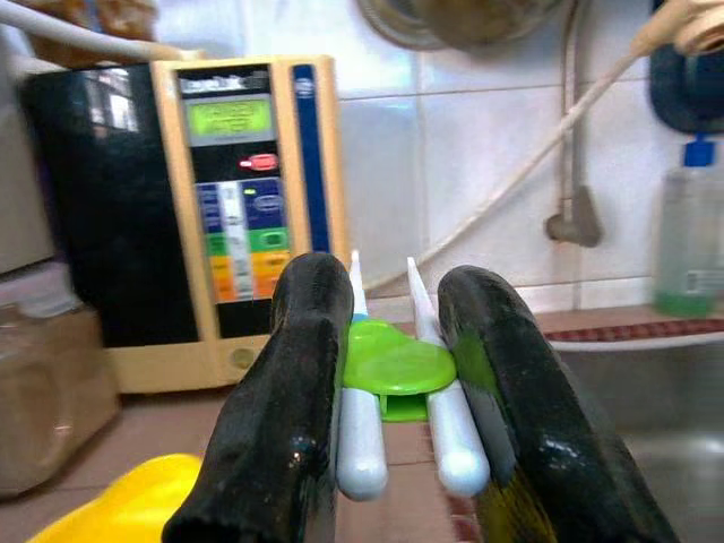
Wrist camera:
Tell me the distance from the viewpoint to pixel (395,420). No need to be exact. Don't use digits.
eighty-two millimetres
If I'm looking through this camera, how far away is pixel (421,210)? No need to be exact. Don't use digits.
five hundred forty-three millimetres
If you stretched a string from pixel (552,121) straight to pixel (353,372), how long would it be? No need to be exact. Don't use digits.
five hundred twenty-nine millimetres
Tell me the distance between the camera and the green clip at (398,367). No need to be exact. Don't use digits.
eighty-seven millimetres
